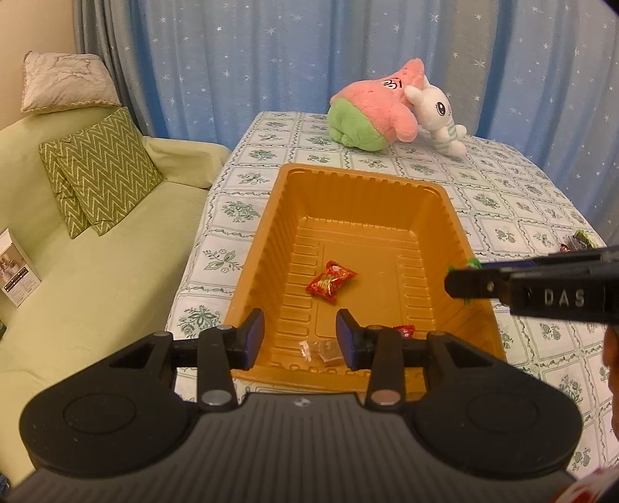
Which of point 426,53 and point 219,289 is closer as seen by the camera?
point 219,289

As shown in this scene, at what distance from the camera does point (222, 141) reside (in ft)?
3.592

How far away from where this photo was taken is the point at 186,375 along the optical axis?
0.720 ft

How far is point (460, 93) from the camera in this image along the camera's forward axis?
2.128ft

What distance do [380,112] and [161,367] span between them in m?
0.517

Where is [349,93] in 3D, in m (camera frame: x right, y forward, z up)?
(0.092, 0.493, 0.288)

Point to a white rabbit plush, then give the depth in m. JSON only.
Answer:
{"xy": [439, 120], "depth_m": 0.502}

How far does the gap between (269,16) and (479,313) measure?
947mm

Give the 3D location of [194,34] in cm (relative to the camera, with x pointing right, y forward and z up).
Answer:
(-39.7, 80.8, 78.3)

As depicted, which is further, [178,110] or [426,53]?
[178,110]

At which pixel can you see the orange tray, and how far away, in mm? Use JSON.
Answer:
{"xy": [348, 182], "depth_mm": 355}

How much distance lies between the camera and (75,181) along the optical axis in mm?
742

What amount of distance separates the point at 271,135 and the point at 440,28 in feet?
2.024

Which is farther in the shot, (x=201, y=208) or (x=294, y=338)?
(x=201, y=208)

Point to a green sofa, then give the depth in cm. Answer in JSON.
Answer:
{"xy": [77, 279], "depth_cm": 68.4}

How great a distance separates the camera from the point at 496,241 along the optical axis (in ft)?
1.203

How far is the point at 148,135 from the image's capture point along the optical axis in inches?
43.65

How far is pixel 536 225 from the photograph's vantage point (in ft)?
1.305

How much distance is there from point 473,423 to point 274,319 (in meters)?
0.226

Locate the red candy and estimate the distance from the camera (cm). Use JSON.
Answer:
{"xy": [331, 285], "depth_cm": 28.5}

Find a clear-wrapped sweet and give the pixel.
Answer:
[323,350]

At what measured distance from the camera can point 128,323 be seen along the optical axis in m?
0.632

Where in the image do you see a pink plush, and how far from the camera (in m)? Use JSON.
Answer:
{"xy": [371, 112], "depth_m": 0.473}
